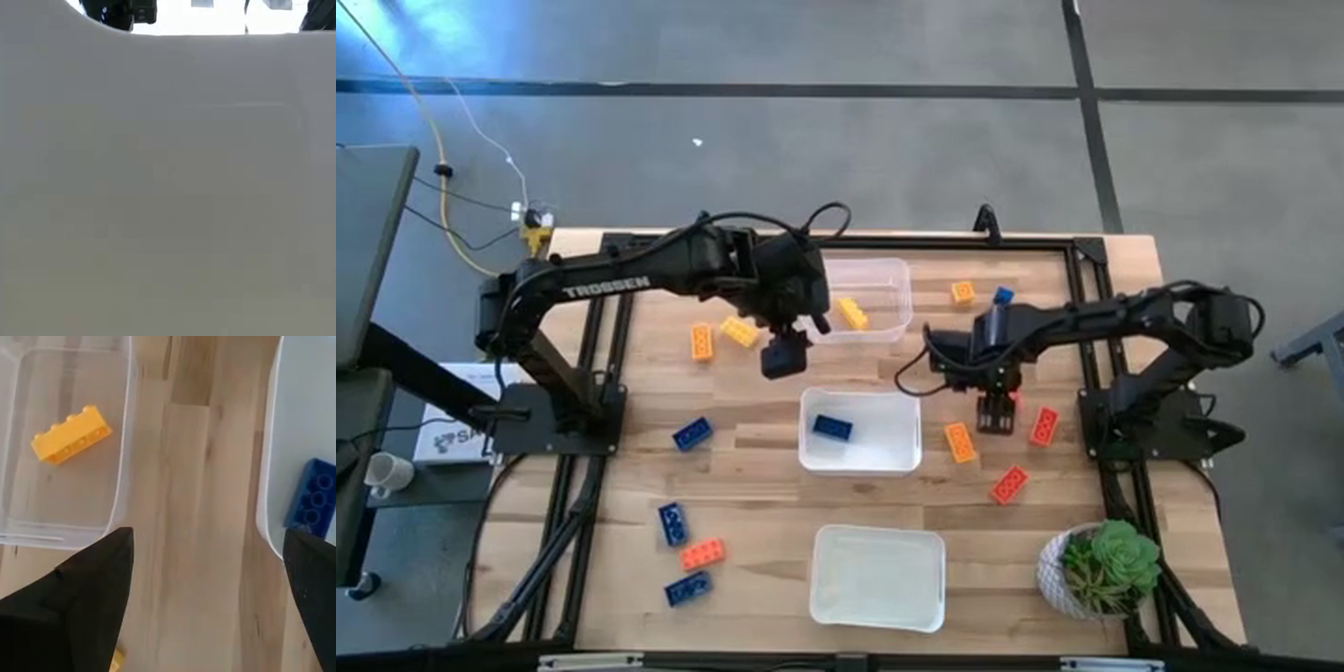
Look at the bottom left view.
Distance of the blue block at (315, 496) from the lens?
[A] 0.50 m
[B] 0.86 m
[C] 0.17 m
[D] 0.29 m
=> D
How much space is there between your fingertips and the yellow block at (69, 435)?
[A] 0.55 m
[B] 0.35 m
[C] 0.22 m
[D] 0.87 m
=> C
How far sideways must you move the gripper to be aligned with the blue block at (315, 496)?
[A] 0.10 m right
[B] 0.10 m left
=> A
